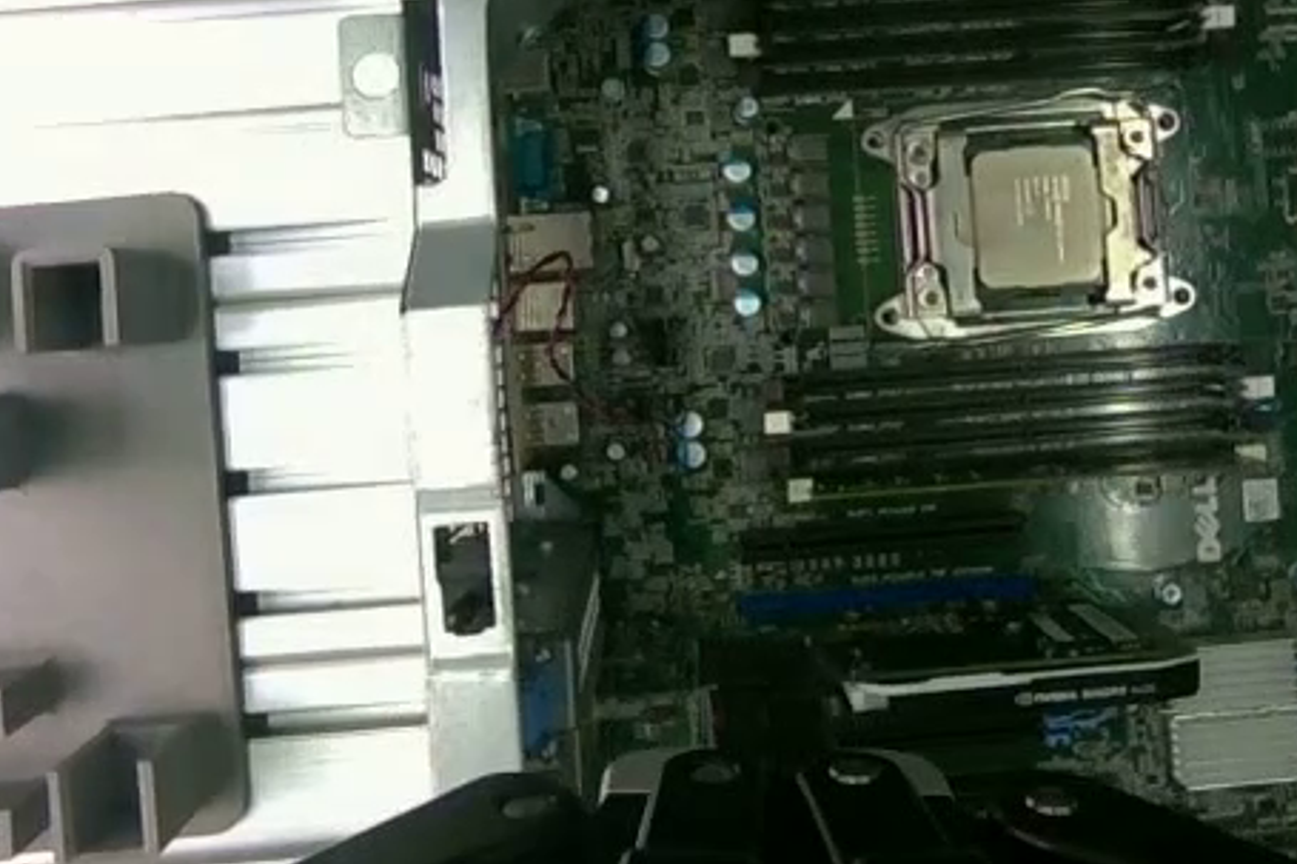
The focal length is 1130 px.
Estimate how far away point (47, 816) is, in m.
0.352
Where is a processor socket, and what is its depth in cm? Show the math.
Pixel: (1027, 198)
Edge pixels: (903, 228), (1158, 207)
Span in pixels = sqrt((1158 - 903)^2 + (228 - 207)^2) = 256 px
Actual span ≈ 8.1 cm
Distance = focal length * actual span / span in pixels = 1130 * 8.1 / 256 = 35.8 cm
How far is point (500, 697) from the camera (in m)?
0.202
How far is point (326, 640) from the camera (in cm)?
36.9
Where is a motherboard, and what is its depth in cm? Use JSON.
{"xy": [984, 320], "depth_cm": 35.6}
